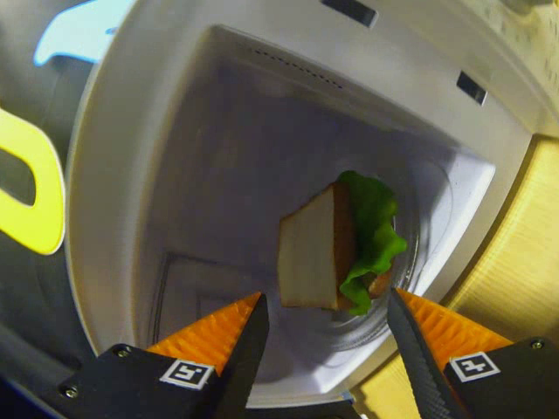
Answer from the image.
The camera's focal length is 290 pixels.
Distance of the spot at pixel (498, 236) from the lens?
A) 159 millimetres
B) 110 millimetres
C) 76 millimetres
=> A
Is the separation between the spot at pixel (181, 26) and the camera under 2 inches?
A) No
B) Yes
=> A
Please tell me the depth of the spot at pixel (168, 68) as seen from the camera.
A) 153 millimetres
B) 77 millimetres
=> B
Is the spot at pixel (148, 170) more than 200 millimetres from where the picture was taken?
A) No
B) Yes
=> A
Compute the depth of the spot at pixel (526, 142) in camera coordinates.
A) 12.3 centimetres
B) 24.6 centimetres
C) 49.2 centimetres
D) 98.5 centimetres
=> A
